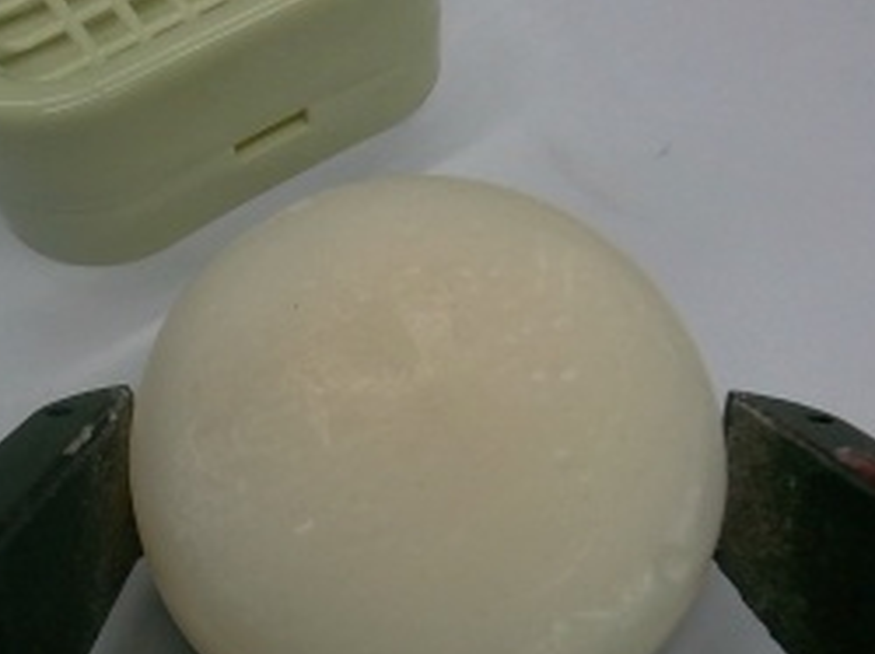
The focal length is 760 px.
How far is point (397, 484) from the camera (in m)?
0.07
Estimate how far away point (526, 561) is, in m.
0.07
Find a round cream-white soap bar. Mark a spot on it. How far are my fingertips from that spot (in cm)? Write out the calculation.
Where the fingertips would meet: pixel (415, 439), depth ~ 11.4 cm
Round cream-white soap bar: pixel (428, 466), depth ~ 7.2 cm
Ahead = object depth - fingertip depth = 7.2 - 11.4 = -4.2 cm
Right of the fingertips ~ -0.2 cm
Down from the fingertips ~ 0.0 cm
Total distance = sqrt(ahead**2 + right**2 + down**2) = sqrt((-4.2)**2 + (-0.2)**2 + 0.0**2) = 4.2 cm
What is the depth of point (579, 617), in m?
0.07
